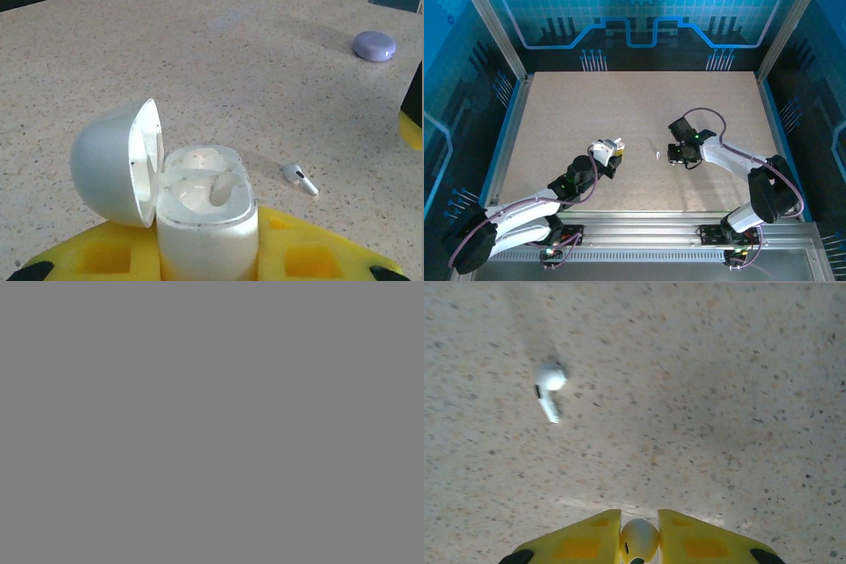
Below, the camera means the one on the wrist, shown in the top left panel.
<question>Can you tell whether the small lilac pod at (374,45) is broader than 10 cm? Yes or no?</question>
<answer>no</answer>
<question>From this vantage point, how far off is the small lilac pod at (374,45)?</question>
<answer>~16.6 in</answer>
